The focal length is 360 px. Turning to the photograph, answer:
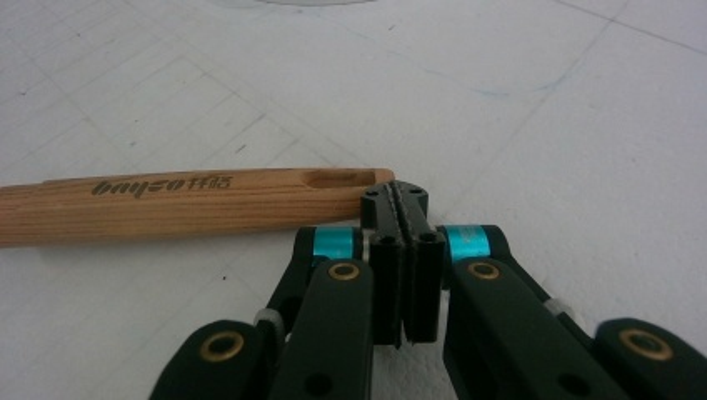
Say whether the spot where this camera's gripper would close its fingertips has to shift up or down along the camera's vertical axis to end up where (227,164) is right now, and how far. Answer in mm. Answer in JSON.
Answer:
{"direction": "up", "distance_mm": 19}

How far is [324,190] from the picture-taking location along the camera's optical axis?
0.306 ft

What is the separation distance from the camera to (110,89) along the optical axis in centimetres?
15.6

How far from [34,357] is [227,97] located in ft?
0.35

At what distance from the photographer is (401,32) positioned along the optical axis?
162mm

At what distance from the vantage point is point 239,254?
113 mm

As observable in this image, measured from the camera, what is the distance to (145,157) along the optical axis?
136 millimetres

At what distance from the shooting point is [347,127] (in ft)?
0.45

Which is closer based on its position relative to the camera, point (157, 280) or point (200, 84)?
point (157, 280)

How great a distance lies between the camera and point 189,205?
89 millimetres

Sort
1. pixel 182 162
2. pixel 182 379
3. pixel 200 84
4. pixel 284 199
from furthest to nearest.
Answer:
pixel 200 84 > pixel 182 162 > pixel 284 199 > pixel 182 379

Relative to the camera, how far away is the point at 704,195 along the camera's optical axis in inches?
4.40

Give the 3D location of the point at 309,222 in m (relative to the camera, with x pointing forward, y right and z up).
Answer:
(0.096, -0.012, -0.006)

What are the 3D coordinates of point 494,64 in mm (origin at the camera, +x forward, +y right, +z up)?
(147, 58, 55)

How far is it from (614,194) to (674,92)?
2.19 inches

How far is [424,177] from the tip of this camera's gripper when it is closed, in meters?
0.02

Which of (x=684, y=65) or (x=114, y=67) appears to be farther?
(x=114, y=67)

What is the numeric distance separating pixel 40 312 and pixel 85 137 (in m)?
0.07

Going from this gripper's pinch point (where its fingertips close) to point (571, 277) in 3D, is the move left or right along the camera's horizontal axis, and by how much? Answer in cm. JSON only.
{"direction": "right", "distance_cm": 5.3}

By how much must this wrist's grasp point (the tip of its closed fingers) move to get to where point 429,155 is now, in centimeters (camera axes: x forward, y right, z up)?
(1.4, 1.8, 2.2)

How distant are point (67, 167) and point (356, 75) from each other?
0.383 feet

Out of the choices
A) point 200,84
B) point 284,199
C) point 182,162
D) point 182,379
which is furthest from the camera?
point 200,84

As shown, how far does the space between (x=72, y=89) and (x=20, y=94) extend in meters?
0.02

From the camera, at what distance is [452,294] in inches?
2.70

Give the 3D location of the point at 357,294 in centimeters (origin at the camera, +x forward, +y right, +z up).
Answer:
(6.1, 0.1, -1.6)

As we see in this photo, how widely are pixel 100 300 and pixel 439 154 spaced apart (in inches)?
4.62
